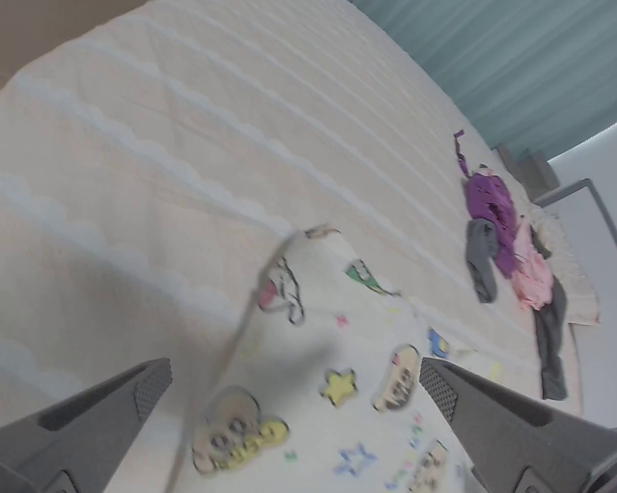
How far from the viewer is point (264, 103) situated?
0.837ft

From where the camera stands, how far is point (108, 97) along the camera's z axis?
0.156m

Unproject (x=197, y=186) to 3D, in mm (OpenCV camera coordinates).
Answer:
(-80, -43, 179)

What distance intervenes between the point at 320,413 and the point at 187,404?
7.2 cm

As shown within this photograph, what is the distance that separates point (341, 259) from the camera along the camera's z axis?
6.63 inches

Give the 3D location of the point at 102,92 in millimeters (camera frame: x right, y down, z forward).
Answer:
(-161, -120, 154)

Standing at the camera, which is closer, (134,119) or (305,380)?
(305,380)

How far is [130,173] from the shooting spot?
15.2 centimetres

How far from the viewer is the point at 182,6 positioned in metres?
0.245

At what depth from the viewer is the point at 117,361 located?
0.113 meters

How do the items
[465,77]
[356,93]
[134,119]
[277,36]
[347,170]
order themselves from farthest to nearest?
1. [465,77]
2. [356,93]
3. [277,36]
4. [347,170]
5. [134,119]

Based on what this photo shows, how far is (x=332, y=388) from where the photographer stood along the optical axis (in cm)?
13.1

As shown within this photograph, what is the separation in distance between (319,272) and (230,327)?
0.065 metres

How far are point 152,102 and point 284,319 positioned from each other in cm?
19.8

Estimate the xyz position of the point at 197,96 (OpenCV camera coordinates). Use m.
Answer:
(-0.099, -0.135, 0.207)

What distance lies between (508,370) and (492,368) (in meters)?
0.226

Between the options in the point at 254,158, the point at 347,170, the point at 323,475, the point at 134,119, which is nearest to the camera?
the point at 323,475

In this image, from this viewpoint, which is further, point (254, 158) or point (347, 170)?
point (347, 170)

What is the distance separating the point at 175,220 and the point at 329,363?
0.128m

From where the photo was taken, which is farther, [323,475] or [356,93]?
[356,93]

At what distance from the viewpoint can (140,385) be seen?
66 mm

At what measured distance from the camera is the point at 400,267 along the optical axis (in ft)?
0.925

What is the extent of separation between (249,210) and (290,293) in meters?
0.086
